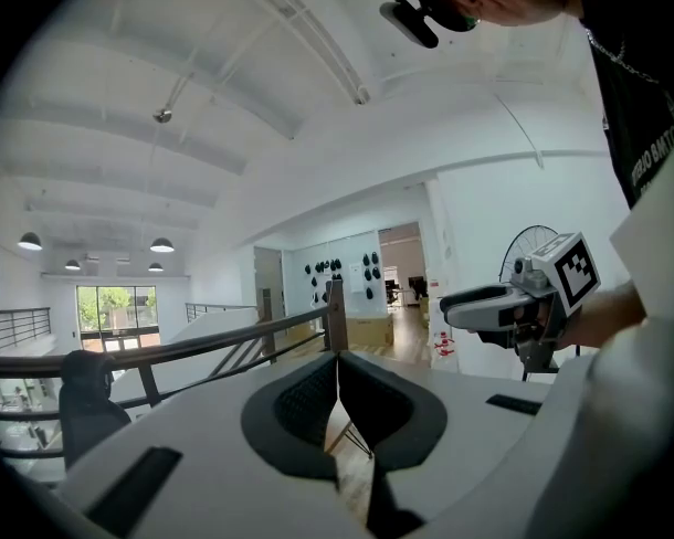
**Question:** Need depth of pixel (338, 213) from the camera.
[A] 10.60 m [B] 6.45 m [C] 3.92 m
**Answer:** [C]

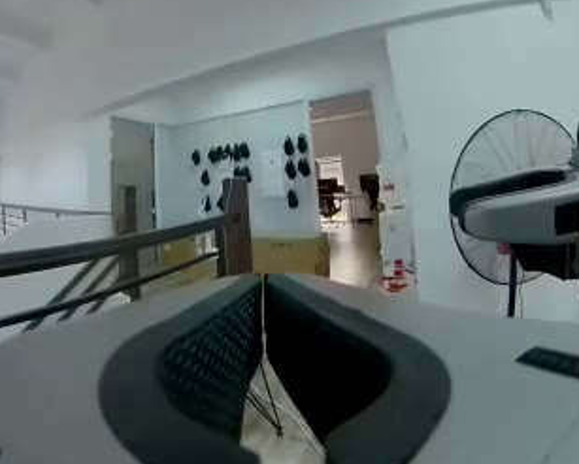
**Question:** Need depth of pixel (119, 232) from the camera.
[A] 2.64 m [B] 1.31 m [C] 0.65 m
**Answer:** [A]

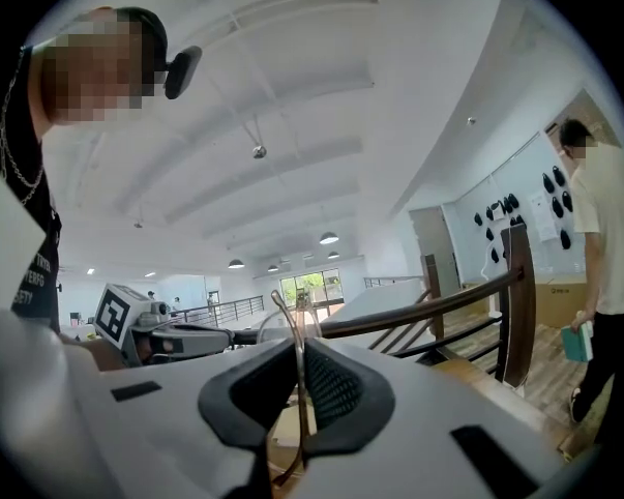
**Question:** Need depth of pixel (342, 223) from the camera.
[A] 15.27 m [B] 5.65 m [C] 9.29 m [D] 25.12 m
**Answer:** [B]

